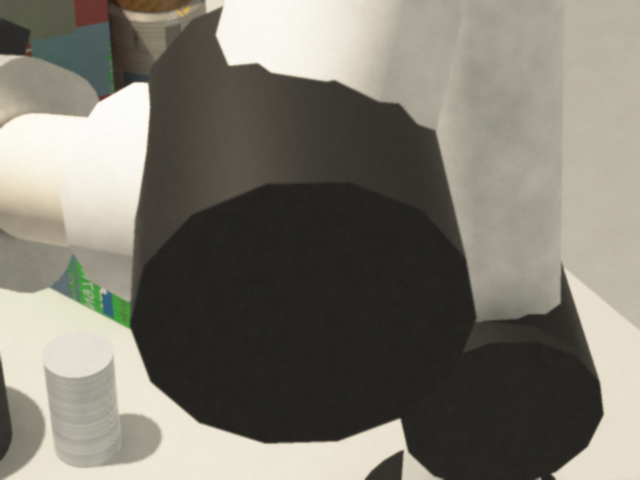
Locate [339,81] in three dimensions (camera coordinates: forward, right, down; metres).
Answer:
(0.442, 0.006, -0.047)

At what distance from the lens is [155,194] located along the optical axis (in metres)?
0.433

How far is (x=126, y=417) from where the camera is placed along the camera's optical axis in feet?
3.137

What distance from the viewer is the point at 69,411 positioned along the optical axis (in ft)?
2.924

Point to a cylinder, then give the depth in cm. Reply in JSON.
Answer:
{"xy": [82, 398], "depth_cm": 88.5}

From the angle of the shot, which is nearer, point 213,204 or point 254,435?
point 213,204

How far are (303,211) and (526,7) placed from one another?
9.49 inches

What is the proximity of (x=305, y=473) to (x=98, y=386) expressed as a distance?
0.461ft

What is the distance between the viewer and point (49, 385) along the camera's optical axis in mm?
889

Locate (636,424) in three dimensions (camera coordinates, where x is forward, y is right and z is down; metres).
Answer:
(0.959, 0.205, 0.119)

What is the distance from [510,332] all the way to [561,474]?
9.90 inches

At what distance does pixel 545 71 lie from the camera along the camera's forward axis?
0.635 metres

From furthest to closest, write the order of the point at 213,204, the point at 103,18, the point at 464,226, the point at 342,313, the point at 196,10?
the point at 196,10, the point at 103,18, the point at 464,226, the point at 342,313, the point at 213,204

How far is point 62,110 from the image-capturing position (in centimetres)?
57.2

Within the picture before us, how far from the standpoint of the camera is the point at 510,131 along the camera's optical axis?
643mm

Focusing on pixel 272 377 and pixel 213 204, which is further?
pixel 272 377

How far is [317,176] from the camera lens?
0.401m

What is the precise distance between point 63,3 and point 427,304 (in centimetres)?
69.6
